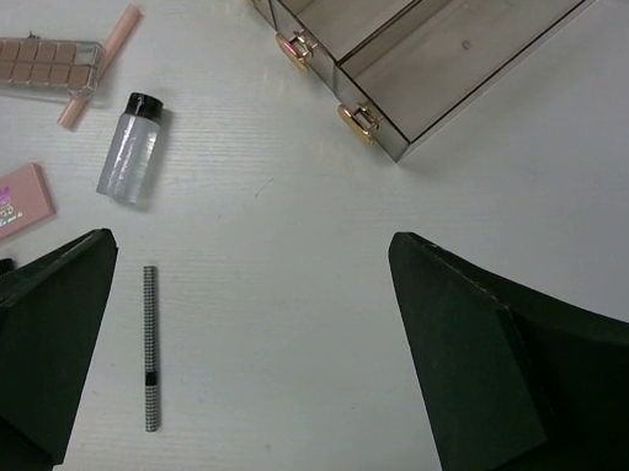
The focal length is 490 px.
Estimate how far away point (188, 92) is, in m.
0.43
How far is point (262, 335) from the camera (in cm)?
38.2
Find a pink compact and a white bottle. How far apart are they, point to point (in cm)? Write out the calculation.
Pink compact: at (9, 205), depth: about 43.0 cm
White bottle: at (132, 148), depth: about 40.1 cm
Difference across the image: about 12.8 cm
Depth difference = 43.0 - 40.1 = 2.9 cm
Distance = sqrt(difference across the image^2 + depth difference^2) = sqrt(12.8^2 + 2.9^2) = 13.1 cm
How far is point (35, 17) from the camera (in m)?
0.48
